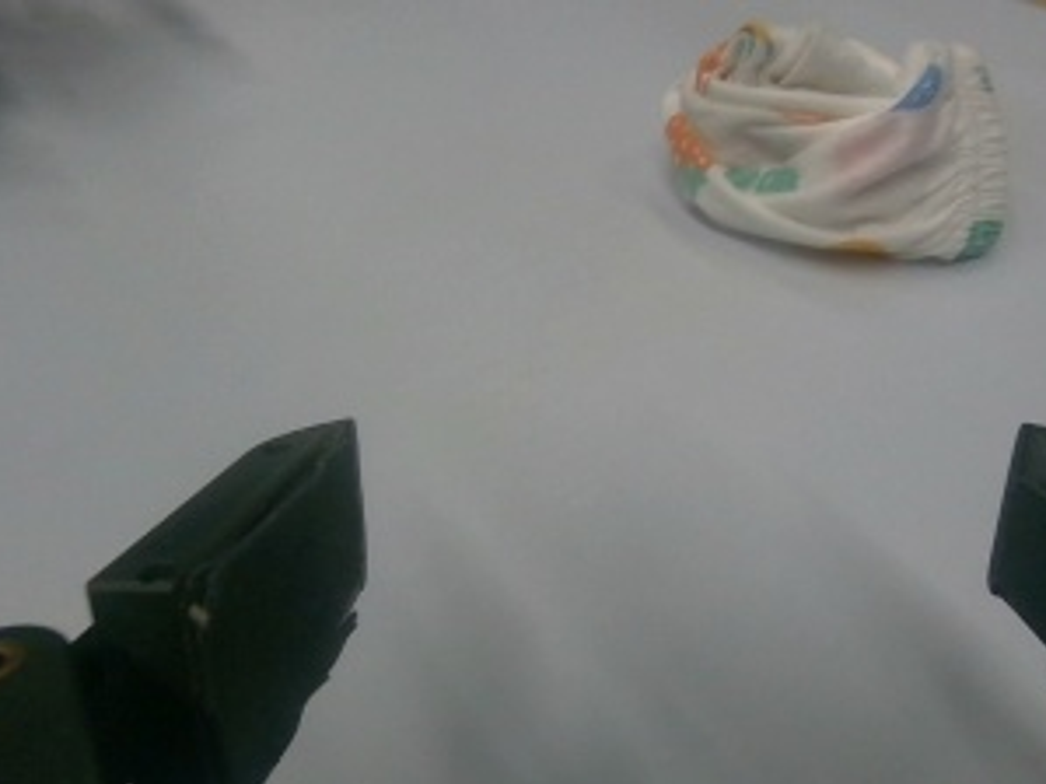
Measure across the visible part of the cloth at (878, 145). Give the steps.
Real size: about 10.1 cm
Edge pixels: (670, 122), (1004, 160)
Apparent size = sqrt((1004 - 670)^2 + (160 - 122)^2) = 336 px
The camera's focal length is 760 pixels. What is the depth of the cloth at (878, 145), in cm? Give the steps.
Distance = focal length * real size / apparent size = 760 * 10.1 / 336 = 22.8 cm
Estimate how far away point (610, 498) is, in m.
0.173
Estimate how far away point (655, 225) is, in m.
0.245
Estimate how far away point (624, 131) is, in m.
0.285
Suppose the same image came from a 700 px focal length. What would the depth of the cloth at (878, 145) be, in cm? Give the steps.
Distance = focal length * real size / apparent size = 700 * 10.1 / 336 = 21.0 cm
